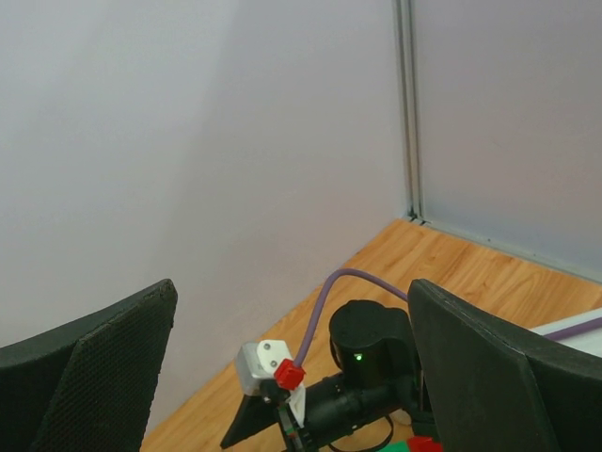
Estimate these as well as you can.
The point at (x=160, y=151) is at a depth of 0.553 m.
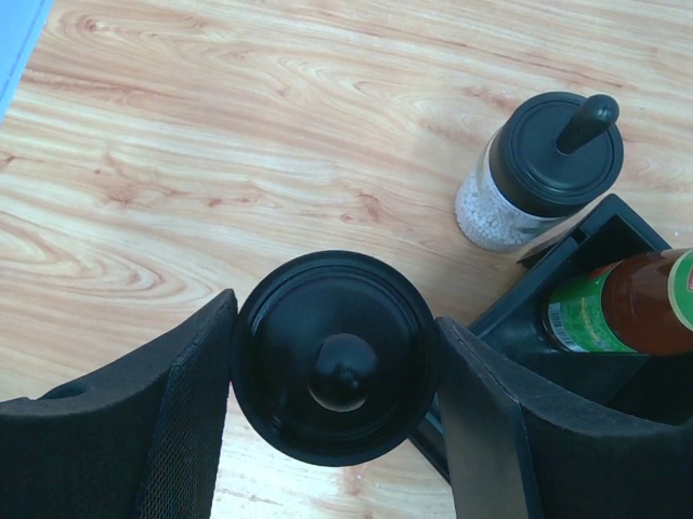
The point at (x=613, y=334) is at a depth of 0.241 m.
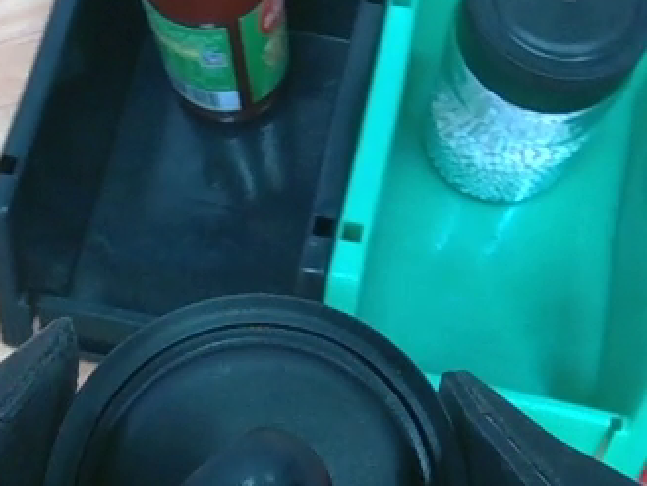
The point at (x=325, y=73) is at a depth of 0.383 m.
